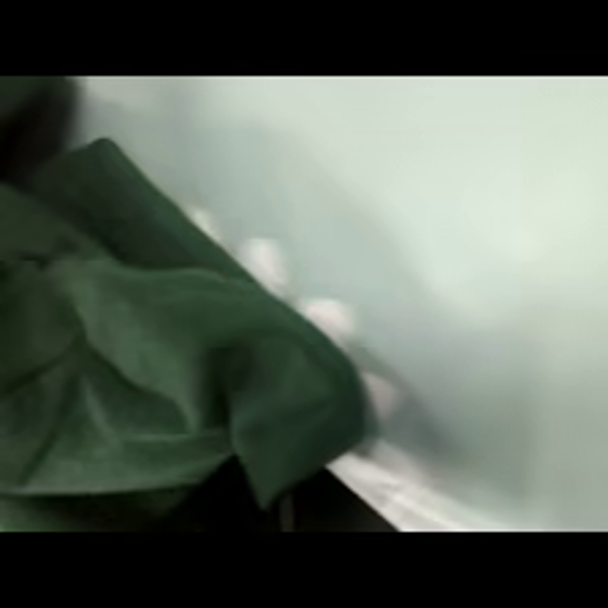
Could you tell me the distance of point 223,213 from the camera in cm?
15.4

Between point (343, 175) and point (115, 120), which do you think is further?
point (115, 120)

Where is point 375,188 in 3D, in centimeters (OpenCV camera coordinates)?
(2.1, -2.8, 11.7)

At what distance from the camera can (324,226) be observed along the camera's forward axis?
0.428ft

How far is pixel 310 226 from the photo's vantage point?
13.5cm

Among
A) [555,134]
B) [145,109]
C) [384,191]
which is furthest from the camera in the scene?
[145,109]

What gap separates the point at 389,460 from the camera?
148 millimetres

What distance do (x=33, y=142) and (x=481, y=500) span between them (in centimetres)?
16.8

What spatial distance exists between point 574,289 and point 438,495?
0.062 metres

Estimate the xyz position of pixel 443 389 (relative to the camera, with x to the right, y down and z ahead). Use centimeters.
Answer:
(3.7, 1.0, 12.6)

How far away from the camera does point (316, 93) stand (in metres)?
0.119

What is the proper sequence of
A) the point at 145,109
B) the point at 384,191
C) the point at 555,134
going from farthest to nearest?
the point at 145,109
the point at 384,191
the point at 555,134

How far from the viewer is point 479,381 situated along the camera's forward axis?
119 mm

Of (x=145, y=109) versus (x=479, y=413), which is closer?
(x=479, y=413)

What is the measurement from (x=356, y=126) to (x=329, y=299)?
0.040 metres

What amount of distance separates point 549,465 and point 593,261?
1.64 inches

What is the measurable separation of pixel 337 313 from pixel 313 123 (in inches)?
1.62

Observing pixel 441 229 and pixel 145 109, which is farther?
pixel 145 109

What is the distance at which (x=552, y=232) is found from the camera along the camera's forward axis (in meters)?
0.096

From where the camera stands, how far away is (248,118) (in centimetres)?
13.5

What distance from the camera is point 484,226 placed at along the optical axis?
104mm

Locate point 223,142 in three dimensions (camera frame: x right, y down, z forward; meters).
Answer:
(-0.009, -0.045, 0.143)
